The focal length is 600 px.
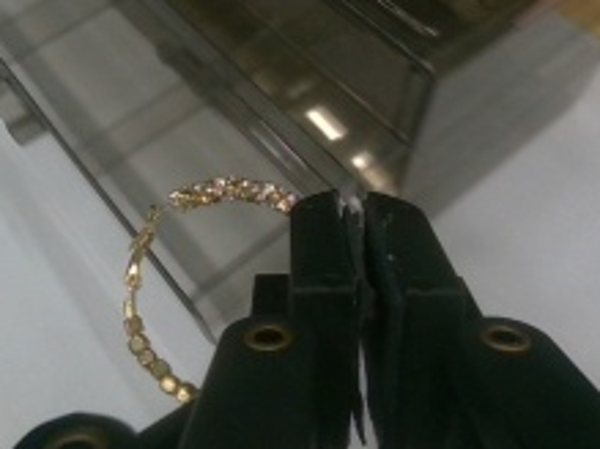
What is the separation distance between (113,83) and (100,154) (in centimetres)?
4.1

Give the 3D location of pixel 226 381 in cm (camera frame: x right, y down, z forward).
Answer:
(-0.8, 1.8, 6.7)

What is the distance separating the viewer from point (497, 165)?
0.853 ft

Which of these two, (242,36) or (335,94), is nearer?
(335,94)

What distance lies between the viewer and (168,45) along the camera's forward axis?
265 mm

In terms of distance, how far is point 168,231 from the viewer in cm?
23.8

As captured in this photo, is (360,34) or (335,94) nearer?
(360,34)

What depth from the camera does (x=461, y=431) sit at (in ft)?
0.25

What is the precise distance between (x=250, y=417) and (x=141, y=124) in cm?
22.4

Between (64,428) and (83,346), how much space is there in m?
0.16

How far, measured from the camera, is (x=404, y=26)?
0.500ft

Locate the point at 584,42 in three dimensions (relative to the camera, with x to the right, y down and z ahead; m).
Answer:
(0.104, -0.066, 0.216)

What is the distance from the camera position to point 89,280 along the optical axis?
0.23 meters

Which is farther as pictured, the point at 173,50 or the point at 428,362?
the point at 173,50

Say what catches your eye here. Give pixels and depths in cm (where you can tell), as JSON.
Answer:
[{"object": "open drawer", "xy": [124, 119], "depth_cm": 26.7}, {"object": "gold bracelet", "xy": [149, 297]}]

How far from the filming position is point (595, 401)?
6.3 centimetres

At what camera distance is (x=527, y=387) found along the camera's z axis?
0.214 ft

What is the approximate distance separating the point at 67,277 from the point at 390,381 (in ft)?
0.58
